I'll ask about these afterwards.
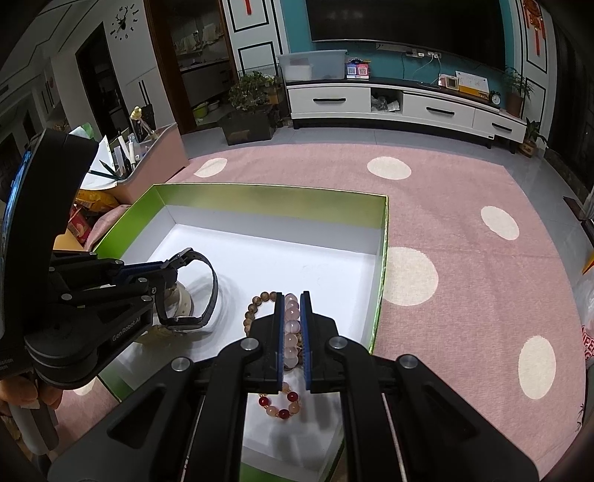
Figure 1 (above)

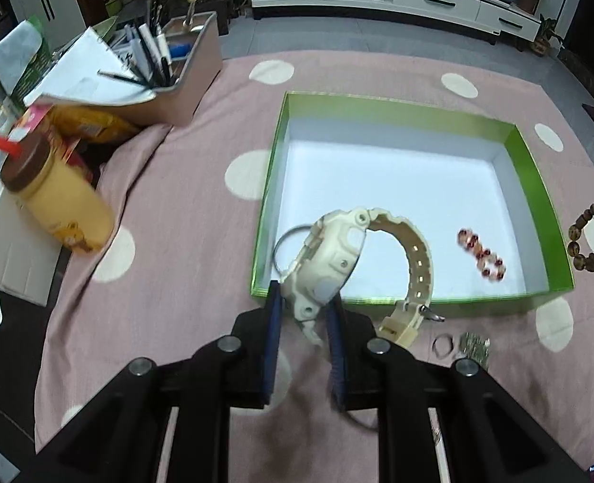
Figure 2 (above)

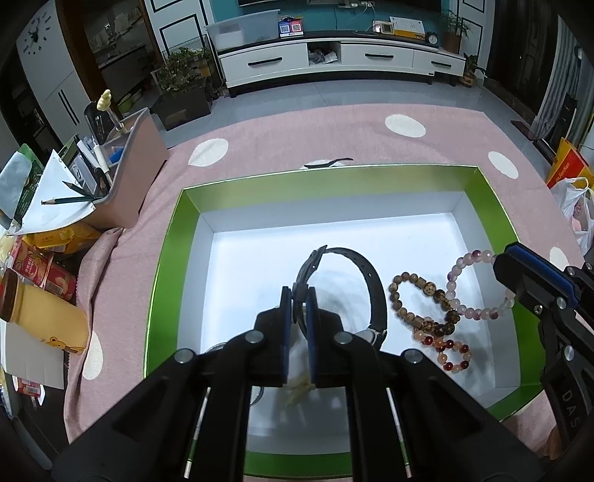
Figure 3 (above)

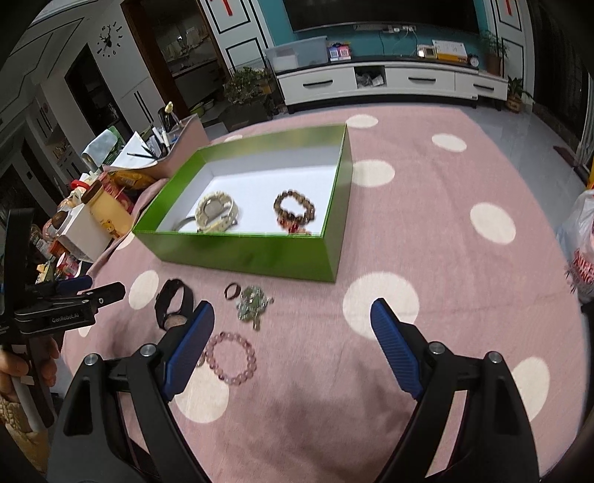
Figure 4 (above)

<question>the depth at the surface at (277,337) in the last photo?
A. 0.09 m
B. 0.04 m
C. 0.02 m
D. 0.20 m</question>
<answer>D. 0.20 m</answer>
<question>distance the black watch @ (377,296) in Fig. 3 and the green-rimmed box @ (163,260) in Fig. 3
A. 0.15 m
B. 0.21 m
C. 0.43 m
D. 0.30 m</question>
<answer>A. 0.15 m</answer>
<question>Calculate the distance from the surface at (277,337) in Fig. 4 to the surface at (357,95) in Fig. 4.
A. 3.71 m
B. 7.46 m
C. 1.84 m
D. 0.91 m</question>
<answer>C. 1.84 m</answer>
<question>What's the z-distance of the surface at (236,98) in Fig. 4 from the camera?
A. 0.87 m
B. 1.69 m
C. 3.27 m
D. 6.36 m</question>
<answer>B. 1.69 m</answer>
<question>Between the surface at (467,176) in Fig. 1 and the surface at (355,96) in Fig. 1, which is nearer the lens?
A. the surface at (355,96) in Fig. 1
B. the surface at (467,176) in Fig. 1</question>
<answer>B. the surface at (467,176) in Fig. 1</answer>
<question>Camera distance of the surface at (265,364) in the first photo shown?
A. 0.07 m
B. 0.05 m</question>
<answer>A. 0.07 m</answer>
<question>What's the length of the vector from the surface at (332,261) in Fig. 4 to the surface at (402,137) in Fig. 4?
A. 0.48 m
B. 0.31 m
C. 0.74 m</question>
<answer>B. 0.31 m</answer>
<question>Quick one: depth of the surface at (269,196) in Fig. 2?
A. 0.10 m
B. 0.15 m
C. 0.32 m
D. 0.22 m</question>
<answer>D. 0.22 m</answer>
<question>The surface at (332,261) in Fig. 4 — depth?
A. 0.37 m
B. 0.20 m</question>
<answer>B. 0.20 m</answer>
